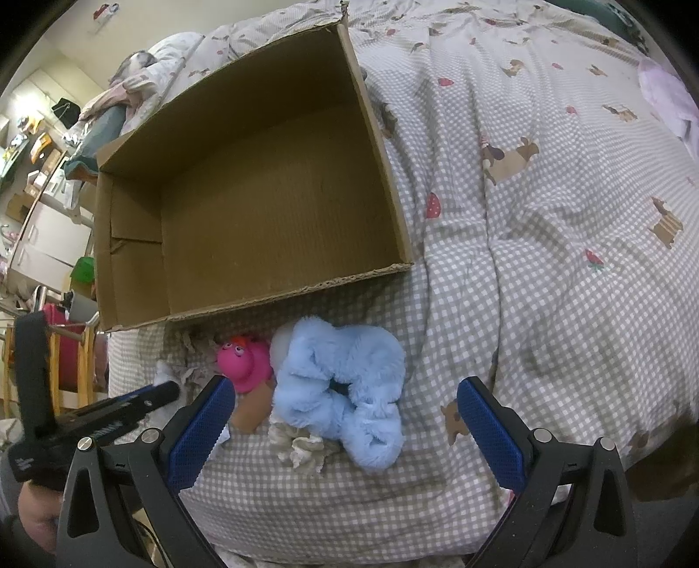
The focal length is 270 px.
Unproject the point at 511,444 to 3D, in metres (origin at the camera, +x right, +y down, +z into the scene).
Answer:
(0.049, 0.042, 0.061)

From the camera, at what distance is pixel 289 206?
0.232 metres

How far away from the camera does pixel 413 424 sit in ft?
0.508

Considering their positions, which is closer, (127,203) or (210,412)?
(210,412)

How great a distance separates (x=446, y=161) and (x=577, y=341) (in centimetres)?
18.3

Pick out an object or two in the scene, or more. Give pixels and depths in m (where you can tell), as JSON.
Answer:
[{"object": "grey-and-white checked bedspread", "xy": [546, 219], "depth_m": 0.161}, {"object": "pink toy", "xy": [247, 361], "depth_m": 0.183}, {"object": "blue scrunchie", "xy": [345, 393], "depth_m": 0.163}, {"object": "pale pink cloth", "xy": [668, 96]}, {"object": "empty box", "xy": [262, 192], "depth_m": 0.238}]

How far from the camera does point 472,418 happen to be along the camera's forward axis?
3.52 inches

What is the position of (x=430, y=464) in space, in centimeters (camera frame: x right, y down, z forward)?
(5.3, 10.4, 14.5)

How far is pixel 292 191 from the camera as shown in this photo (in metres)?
0.231

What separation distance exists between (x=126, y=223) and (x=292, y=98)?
225 millimetres

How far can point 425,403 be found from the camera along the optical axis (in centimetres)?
15.3

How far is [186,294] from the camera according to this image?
10.45 inches

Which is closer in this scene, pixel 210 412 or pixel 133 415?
pixel 210 412

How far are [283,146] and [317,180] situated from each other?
58mm

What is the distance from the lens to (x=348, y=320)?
0.637 ft

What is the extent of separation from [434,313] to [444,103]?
0.239 m

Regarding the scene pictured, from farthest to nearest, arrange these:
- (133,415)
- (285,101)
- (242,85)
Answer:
(285,101) > (242,85) > (133,415)

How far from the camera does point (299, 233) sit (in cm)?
23.0
